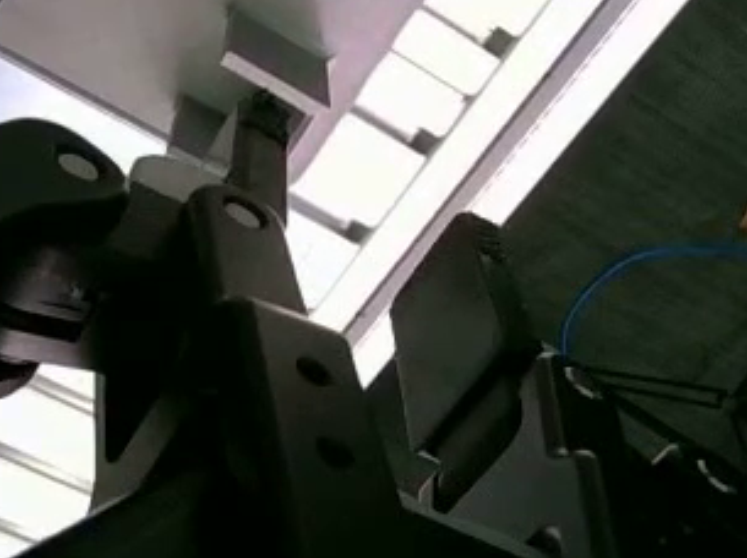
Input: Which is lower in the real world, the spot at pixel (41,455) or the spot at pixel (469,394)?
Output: the spot at pixel (41,455)
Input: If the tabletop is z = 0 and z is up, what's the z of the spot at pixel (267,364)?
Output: 21.6 cm
